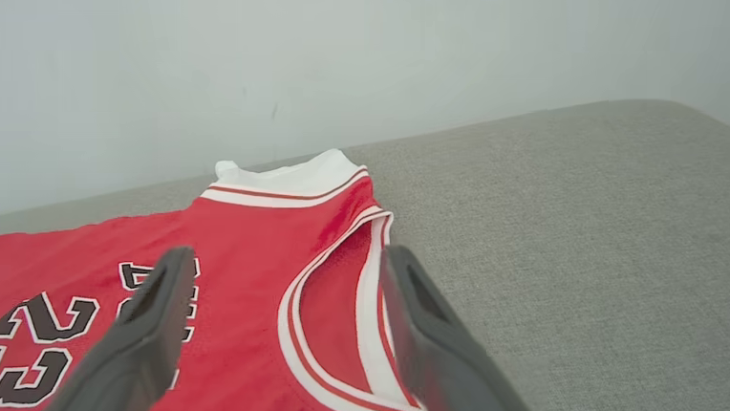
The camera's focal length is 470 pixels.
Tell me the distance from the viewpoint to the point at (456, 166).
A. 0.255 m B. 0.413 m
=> B
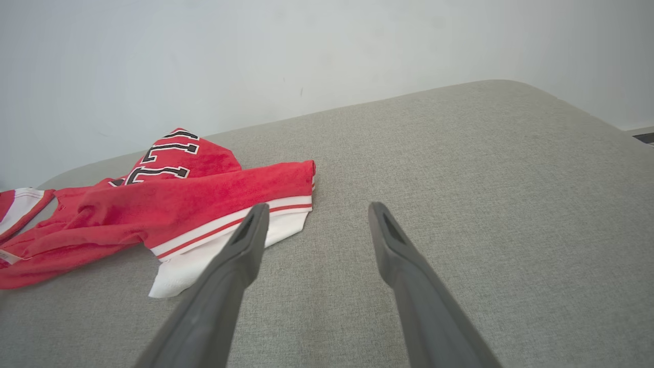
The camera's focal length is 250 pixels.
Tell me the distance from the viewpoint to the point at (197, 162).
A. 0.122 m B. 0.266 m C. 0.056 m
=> B
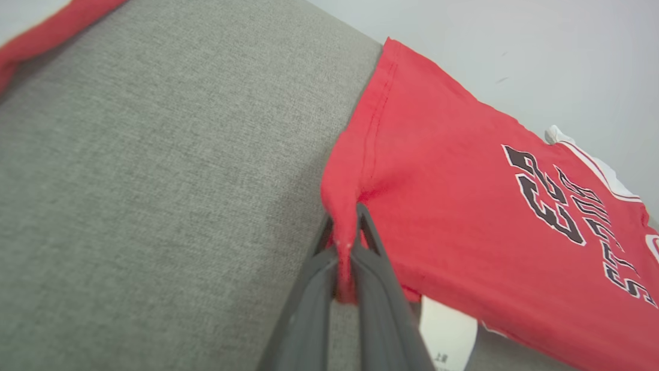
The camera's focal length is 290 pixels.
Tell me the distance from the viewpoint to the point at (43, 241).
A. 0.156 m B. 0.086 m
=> B
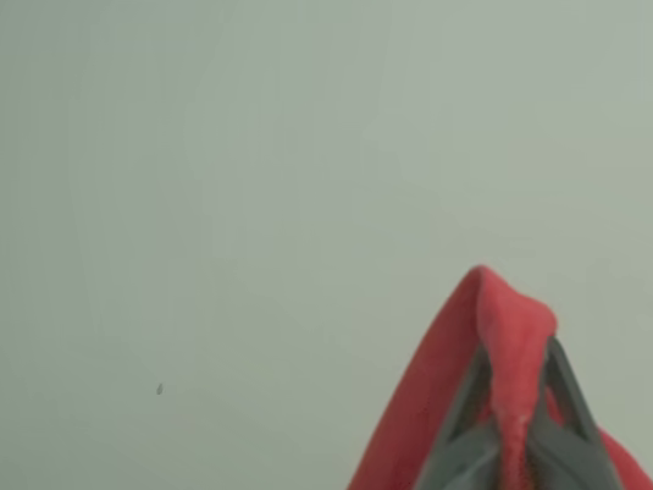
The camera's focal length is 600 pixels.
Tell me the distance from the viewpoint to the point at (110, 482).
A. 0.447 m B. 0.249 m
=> A
